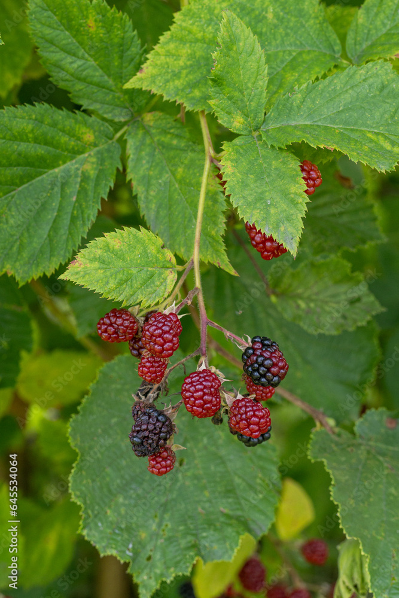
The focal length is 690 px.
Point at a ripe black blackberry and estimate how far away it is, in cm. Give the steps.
Location: (149, 429)
Opposite edges: (148, 456), (149, 403)
Size in pixels = √((149 − 148)² + (456 − 403)²) = 53 px
Real size ≈ 2.1 cm
Distance from the camera = focal length × real size ÷ size in pixels = 690 × 2.1 ÷ 53 = 27.3 cm
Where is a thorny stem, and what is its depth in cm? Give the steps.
Location: (198, 232)
Opposite edges: (203, 112), (205, 363)
Size in pixels = √((205 − 203)² + (363 − 112)²) = 251 px
Real size ≈ 10.4 cm
Distance from the camera = focal length × real size ÷ size in pixels = 690 × 10.4 ÷ 251 = 28.6 cm
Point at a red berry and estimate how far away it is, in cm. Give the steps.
Location: (201, 393)
Opposite edges: (201, 369), (203, 417)
Size in pixels = √((203 − 201)² + (417 − 369)²) = 48 px
Real size ≈ 1.8 cm
Distance from the camera = focal length × real size ÷ size in pixels = 690 × 1.8 ÷ 48 = 25.9 cm
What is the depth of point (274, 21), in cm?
31.7
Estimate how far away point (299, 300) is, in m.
0.390
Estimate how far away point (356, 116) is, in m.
0.285
